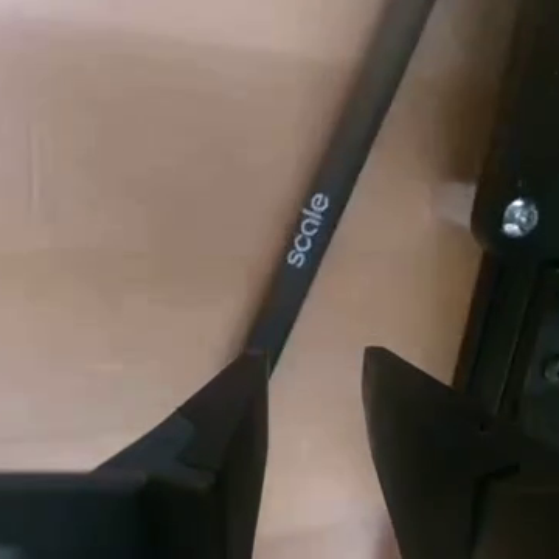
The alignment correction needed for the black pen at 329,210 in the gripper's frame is 0.3 cm right and 2.8 cm up.
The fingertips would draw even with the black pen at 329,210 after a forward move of 2.3 cm.
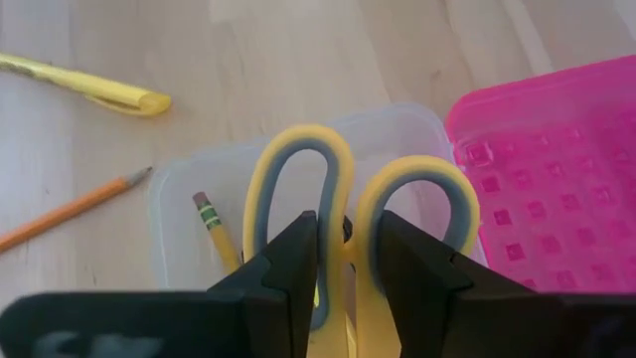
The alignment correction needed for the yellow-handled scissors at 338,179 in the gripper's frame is 0.4 cm left and 1.9 cm up.
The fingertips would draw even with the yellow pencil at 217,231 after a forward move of 4.6 cm.
